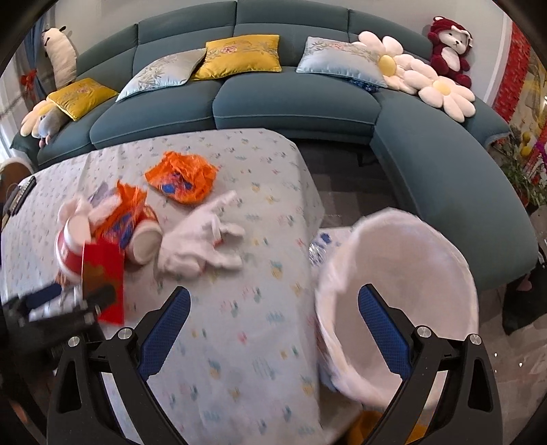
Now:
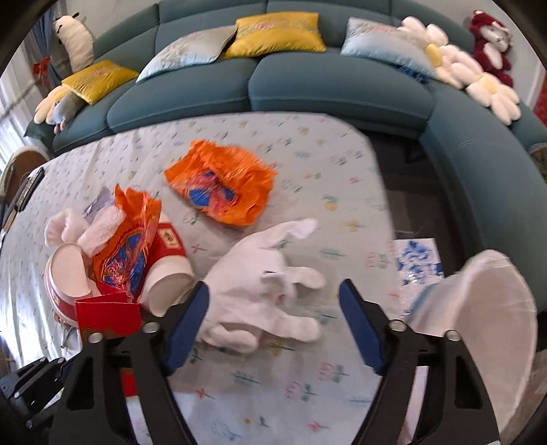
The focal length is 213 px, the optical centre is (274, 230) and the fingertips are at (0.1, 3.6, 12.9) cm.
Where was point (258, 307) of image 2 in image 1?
[200, 245]
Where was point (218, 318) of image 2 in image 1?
[175, 251]
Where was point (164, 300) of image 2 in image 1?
[144, 250]
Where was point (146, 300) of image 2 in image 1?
[131, 248]
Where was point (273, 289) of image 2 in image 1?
[210, 234]
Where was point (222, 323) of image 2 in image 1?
[177, 255]
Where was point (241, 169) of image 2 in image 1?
[195, 168]
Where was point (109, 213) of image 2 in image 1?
[110, 199]
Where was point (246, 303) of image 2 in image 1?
[193, 242]
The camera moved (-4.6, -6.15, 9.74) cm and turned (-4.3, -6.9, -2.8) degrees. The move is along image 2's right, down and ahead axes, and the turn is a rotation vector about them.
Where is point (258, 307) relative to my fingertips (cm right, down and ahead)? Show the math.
In image 1: (200, 245)
Lens distortion: small
With the camera's turn undone = (200, 245) rotated by (4.3, 6.9, 2.8) degrees = (228, 226)
Parallax in y = 226 − 307 = -81 px
Pixels from centre = 226 − 230 = -4 px
Depth = (focal length × move down − pixels from centre × move ahead) ÷ parallax = (213 × (-6.15) − (-4) × 9.74) ÷ (-81) = (-1309.95 − (-38.96)) ÷ (-81) = -1270.99 ÷ (-81) = 15.7 cm
Right of the camera ≈ -1.3 cm
Down from the camera ≈ 6.0 cm
Offset = (right, down, depth) − fingertips = (-1.3, 6.0, 15.7) − (0.1, 3.6, 12.9) = (-1.4, 2.4, 2.8) cm
If I closed now, would that point be between the fingertips? no
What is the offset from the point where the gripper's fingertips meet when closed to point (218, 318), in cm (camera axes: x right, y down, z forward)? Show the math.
In image 1: (175, 251)
Lens distortion: small
With the camera's turn undone = (175, 251) rotated by (4.3, 6.9, 2.8) degrees = (205, 230)
Parallax in y = 230 − 318 = -88 px
Pixels from centre = 230 − 230 = 0 px
Depth = (focal length × move down − pixels from centre × move ahead) ÷ parallax = (213 × (-6.15) − 0 × 9.74) ÷ (-88) = (-1309.95 − 0) ÷ (-88) = -1309.95 ÷ (-88) = 14.9 cm
Right of the camera ≈ -4.3 cm
Down from the camera ≈ 6.8 cm
Offset = (right, down, depth) − fingertips = (-4.3, 6.8, 14.9) − (0.1, 3.6, 12.9) = (-4.4, 3.2, 2.0) cm
If I closed now, would that point be between the fingertips? no
